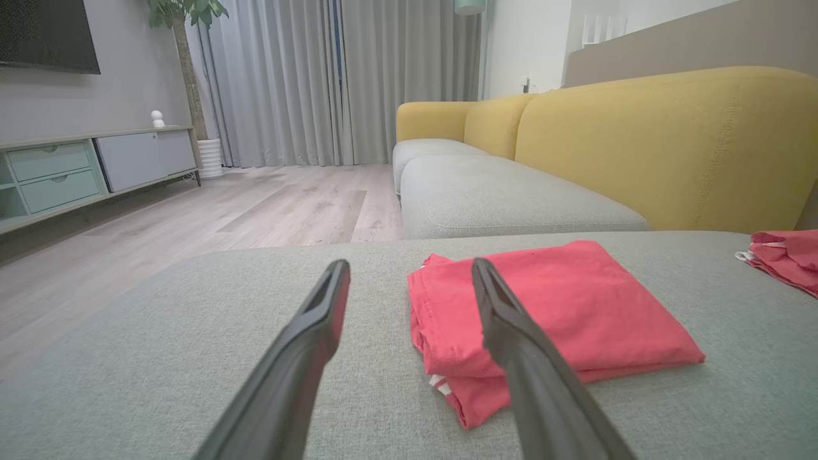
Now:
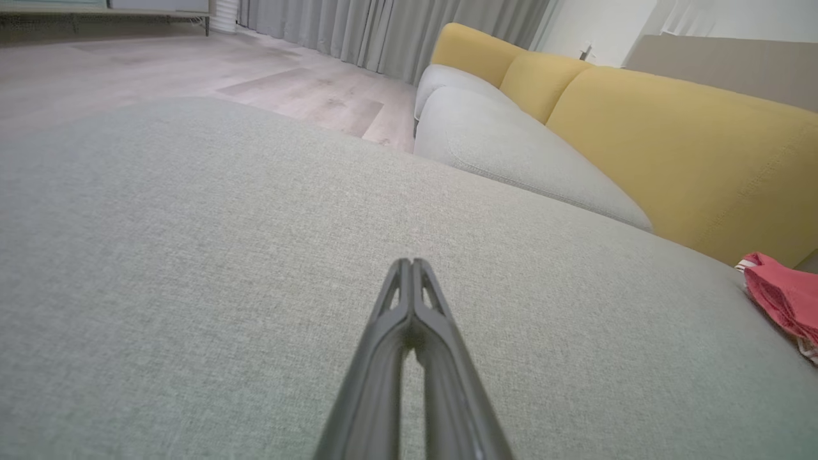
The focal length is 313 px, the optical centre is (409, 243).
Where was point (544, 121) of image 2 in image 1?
[512, 157]
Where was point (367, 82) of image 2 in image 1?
[347, 177]
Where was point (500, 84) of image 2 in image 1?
[463, 138]
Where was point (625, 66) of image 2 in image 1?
[564, 85]
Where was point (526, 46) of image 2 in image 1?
[475, 97]
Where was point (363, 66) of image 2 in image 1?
[340, 164]
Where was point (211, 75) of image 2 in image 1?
[210, 219]
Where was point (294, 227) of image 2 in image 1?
hidden
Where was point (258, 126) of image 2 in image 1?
[244, 269]
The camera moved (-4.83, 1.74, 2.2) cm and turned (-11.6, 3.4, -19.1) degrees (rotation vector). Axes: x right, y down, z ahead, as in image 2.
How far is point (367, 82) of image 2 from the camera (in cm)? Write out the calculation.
Same point in image 1: (347, 177)
Lens distortion: small
Corrected for the turn = (347, 177) rotated by (11.6, -3.4, 19.1) degrees = (361, 85)
Parallax in x = 361 - 367 = -6 px, too small to triangulate
Depth ≈ 270.1 cm
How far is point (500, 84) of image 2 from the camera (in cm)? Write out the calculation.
Same point in image 1: (463, 138)
Lens distortion: small
Corrected for the turn = (463, 138) rotated by (11.6, -3.4, 19.1) degrees = (493, 88)
Parallax in x = 493 - 500 = -7 px, too small to triangulate
Depth ≈ 255.1 cm
